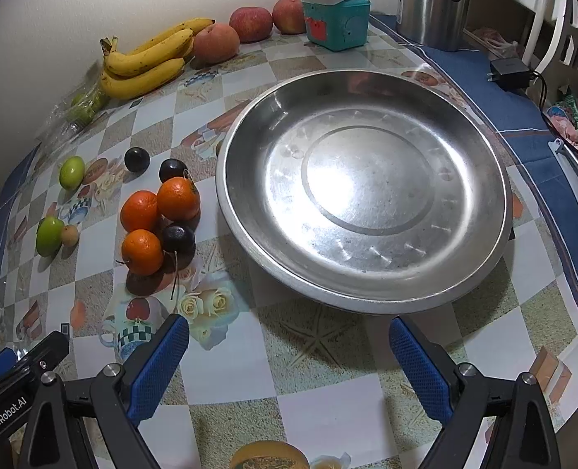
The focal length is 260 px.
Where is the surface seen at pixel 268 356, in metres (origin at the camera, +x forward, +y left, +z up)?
(0.152, 0.013, -0.080)

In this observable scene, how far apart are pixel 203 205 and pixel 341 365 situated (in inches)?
6.53

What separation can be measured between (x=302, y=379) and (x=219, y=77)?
0.36m

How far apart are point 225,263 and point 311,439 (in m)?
0.14

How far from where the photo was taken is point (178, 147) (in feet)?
0.81

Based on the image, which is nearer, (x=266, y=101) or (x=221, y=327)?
(x=221, y=327)

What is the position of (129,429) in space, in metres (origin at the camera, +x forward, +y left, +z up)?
(0.040, 0.040, -0.048)

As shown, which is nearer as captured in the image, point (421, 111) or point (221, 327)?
point (221, 327)

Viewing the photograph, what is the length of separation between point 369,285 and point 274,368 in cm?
8.2

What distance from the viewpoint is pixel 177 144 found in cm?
24.9

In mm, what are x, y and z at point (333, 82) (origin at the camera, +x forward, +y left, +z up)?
(222, -45, 156)

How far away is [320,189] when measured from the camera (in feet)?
0.65

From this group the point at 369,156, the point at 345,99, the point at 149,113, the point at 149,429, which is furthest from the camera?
the point at 149,113

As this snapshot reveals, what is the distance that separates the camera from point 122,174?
24.6cm

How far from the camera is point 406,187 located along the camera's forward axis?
19.1cm

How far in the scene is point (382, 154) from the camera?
20.7 centimetres

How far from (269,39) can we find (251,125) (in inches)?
10.92

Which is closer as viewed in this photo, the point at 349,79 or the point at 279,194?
the point at 279,194

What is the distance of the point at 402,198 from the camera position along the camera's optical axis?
0.19 metres

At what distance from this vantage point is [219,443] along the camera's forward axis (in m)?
0.13

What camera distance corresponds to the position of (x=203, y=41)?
27.8 cm

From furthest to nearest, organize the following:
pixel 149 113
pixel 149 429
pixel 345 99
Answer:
pixel 149 113
pixel 345 99
pixel 149 429

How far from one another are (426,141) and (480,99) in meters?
0.16
